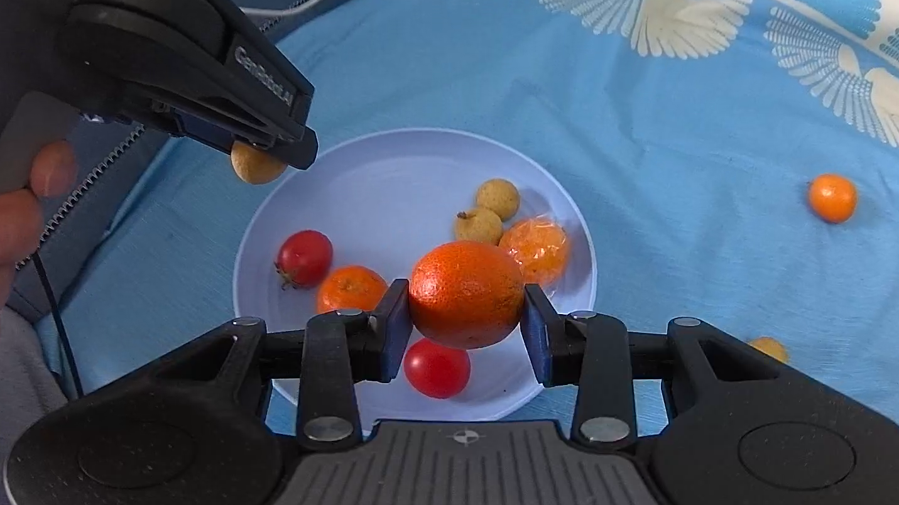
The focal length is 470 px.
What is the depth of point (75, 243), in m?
0.242
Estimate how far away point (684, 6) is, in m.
0.436
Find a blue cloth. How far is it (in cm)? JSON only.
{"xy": [686, 171], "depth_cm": 30.5}
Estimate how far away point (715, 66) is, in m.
0.384
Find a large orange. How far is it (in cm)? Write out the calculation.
Pixel: (467, 287)
Edges: (409, 295), (523, 295)
Size in pixels = 523 - 409 = 114 px
Actual size ≈ 3.0 cm
Distance = focal length · actual size / size in pixels = 470 · 3.0 / 114 = 12.4 cm
